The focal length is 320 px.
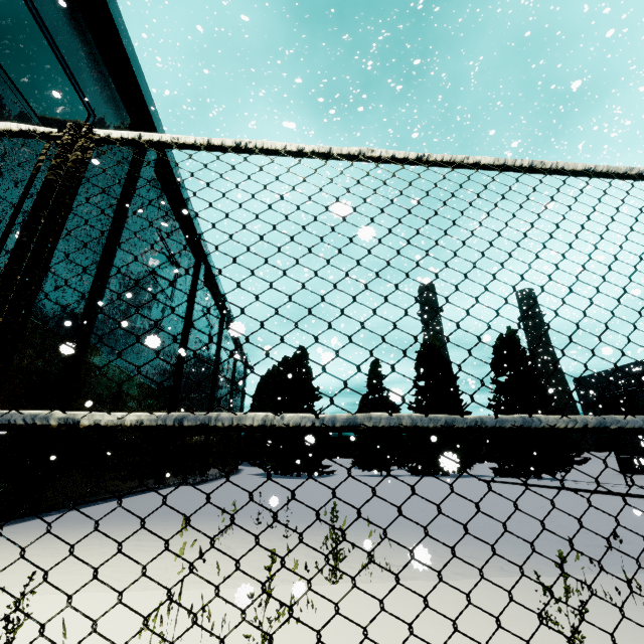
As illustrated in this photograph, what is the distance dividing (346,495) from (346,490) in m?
2.46

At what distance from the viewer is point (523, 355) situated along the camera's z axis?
28.8 metres

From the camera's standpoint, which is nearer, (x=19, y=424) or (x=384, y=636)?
(x=19, y=424)

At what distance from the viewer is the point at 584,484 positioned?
17266mm

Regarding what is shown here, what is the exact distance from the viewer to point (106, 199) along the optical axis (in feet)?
41.1

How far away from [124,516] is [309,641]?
8.67 metres

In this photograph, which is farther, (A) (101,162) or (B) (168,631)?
(A) (101,162)

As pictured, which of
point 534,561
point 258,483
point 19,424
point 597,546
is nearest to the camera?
point 19,424

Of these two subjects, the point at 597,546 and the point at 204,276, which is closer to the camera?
the point at 597,546

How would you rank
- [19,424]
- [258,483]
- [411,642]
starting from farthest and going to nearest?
[258,483] > [411,642] > [19,424]

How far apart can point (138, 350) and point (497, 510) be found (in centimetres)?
1595

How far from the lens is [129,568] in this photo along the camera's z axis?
14.7 ft

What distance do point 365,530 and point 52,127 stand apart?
1419 cm

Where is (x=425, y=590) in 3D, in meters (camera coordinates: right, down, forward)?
(1.05, 2.72, 3.27)

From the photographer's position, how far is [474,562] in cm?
467

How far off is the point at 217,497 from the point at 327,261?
14.3 metres

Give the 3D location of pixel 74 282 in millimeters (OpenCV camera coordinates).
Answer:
(-8385, -1349, 10930)

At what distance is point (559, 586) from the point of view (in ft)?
11.1

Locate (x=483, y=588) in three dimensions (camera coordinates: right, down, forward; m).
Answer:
(1.67, 2.75, 3.33)

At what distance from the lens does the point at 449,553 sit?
16.7 ft

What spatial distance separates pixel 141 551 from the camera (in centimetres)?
527

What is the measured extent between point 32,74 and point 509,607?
589 inches

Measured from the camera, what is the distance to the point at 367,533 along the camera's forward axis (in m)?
6.54
